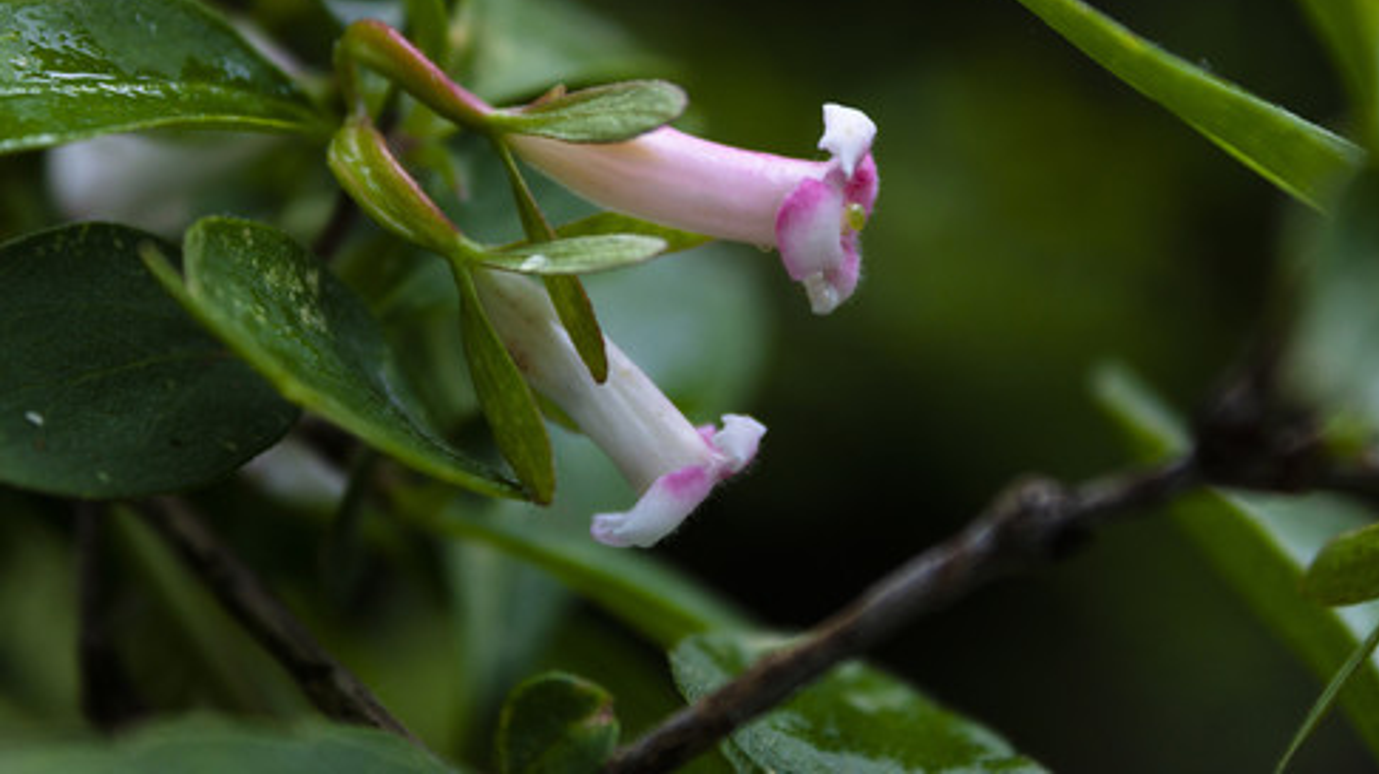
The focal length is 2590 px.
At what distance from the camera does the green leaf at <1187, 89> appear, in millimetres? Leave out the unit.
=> 139
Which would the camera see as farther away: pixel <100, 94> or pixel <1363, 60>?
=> pixel <100, 94>
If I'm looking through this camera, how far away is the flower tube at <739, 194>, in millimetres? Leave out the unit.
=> 149
